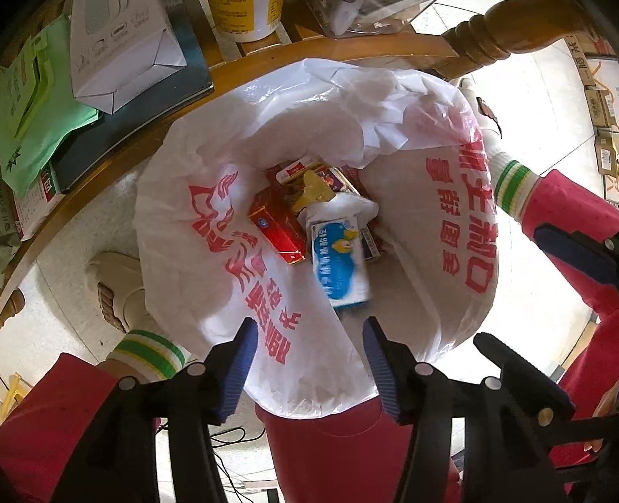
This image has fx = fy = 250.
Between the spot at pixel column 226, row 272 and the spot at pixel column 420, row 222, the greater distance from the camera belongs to the spot at pixel column 420, row 222.
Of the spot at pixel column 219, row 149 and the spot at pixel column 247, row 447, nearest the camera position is the spot at pixel column 219, row 149.
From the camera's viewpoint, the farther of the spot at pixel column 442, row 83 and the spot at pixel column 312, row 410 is the spot at pixel column 312, row 410.
